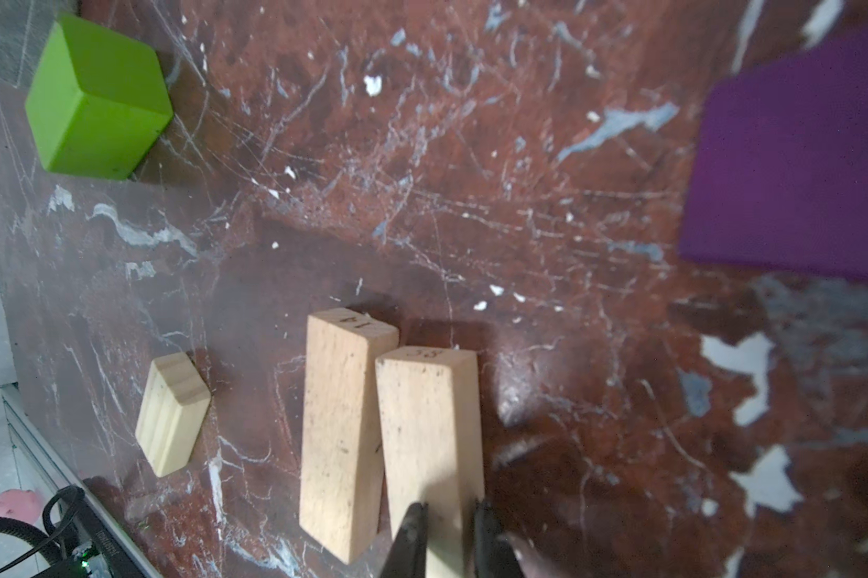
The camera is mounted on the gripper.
Making a collage where they overlap and the real depth order is kept, which of the purple block seen at x=827, y=179 or the lime-green brick seen at x=97, y=101 goes in front? The purple block
Fill the blank with right or left so the sentence is incorrect for the camera view: 'The gripper is not to the ___ of the purple block seen at x=827, y=179.' Left
Dragging both straight at the camera, does the lime-green brick seen at x=97, y=101 reach it before the purple block seen at x=827, y=179? No
Counting pixel columns from the left edge, does the lime-green brick seen at x=97, y=101 come before the middle column? Yes
